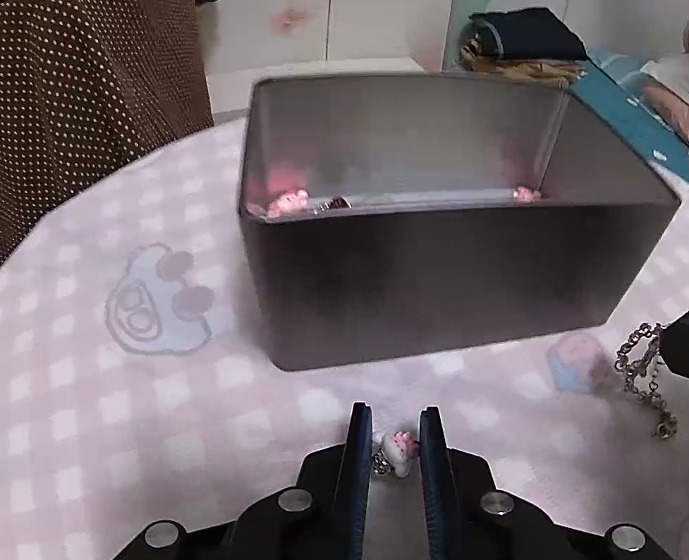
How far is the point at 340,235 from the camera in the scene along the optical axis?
0.348 ft

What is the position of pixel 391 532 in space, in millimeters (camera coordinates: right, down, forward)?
(12, 74, 112)

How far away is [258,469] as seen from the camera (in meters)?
0.126

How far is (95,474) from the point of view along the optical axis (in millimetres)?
121

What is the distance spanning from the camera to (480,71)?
1070 mm

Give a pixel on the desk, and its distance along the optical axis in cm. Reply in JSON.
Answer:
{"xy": [63, 421], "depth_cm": 13.3}

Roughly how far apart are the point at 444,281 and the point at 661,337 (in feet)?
0.243

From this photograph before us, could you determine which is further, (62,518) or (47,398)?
(47,398)

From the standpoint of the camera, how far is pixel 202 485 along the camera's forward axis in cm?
12.1

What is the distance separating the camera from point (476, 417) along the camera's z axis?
13.7 centimetres

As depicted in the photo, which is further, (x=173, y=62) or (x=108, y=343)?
(x=173, y=62)

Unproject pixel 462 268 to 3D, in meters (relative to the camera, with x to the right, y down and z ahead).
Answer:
(0.034, -0.004, 0.121)

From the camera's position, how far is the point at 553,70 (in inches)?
39.58

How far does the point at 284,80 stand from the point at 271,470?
0.470 feet

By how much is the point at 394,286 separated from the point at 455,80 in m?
0.104

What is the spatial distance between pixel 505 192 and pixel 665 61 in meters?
1.328

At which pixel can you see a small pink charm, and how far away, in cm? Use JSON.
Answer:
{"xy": [400, 447], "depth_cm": 12.5}

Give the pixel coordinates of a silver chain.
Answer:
(642,375)

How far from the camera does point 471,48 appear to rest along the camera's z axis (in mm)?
1091

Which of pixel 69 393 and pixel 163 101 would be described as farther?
pixel 163 101
